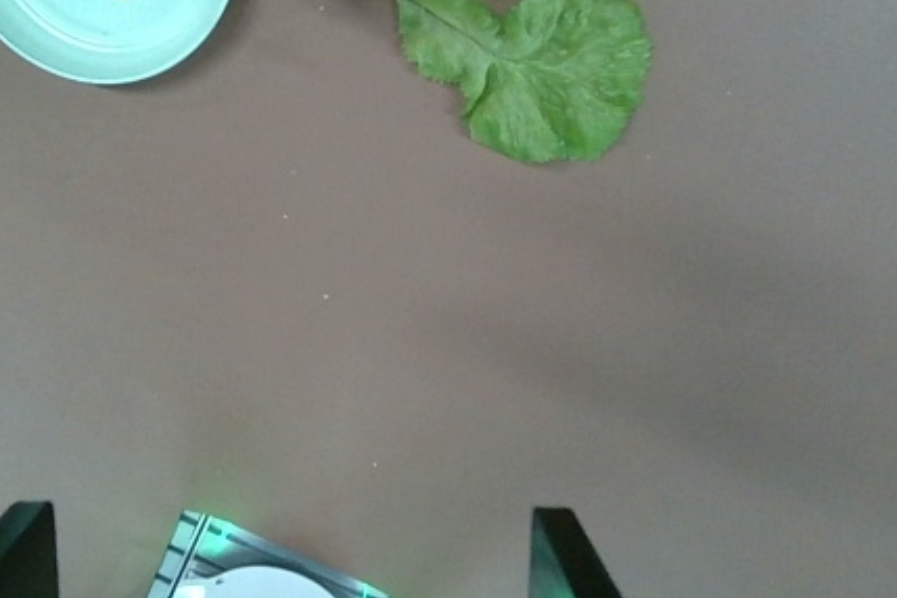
Query: In the direction the gripper is pointing, how far off is the leaf at (550,72)?
Result: 0.354 meters
Query: Compute the lateral displacement of the leaf at (550,72) from the center of the fingertips.
Result: 0.136 meters right
Query: For the tool to point directly at the leaf at (550,72), does it move up or down in the camera picture?
Result: Up
